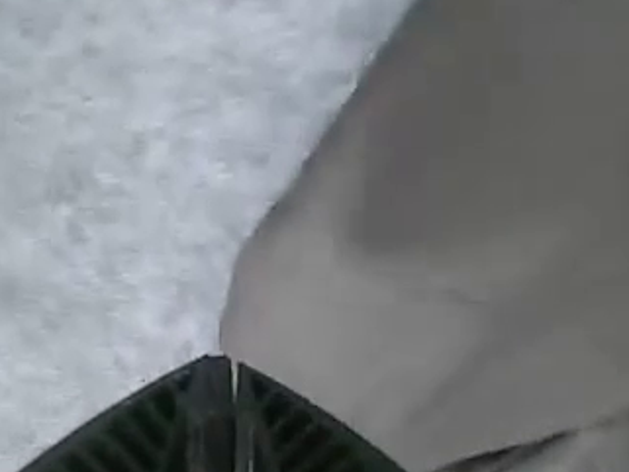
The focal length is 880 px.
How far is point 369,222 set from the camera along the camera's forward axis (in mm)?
174

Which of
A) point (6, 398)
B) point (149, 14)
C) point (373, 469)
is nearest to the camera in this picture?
point (373, 469)

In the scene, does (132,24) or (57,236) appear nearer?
(132,24)

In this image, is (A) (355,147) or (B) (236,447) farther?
(A) (355,147)

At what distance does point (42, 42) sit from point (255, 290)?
6.4 centimetres

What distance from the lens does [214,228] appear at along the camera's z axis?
182 millimetres

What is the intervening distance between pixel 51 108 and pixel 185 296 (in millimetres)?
51

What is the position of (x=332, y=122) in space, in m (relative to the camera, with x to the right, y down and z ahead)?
(0.003, -0.022, 0.167)

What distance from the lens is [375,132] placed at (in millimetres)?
167

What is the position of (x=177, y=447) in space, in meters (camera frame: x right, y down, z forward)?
(-0.018, 0.027, 0.114)

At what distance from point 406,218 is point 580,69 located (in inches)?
1.65

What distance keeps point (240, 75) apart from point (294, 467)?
0.261 ft

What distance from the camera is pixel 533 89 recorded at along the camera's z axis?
160mm

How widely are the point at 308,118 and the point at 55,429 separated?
10.7 centimetres

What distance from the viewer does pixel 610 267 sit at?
17.9 cm

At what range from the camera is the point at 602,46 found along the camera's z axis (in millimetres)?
156

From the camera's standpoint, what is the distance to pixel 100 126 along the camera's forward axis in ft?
0.550

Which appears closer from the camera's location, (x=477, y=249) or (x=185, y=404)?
(x=185, y=404)

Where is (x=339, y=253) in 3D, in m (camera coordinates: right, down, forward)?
(0.005, 0.003, 0.175)

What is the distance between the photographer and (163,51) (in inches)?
6.25

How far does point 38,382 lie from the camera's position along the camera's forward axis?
0.208 m

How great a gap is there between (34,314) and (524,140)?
0.366 ft

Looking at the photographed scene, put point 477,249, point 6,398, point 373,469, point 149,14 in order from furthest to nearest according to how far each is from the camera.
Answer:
point 6,398, point 477,249, point 149,14, point 373,469
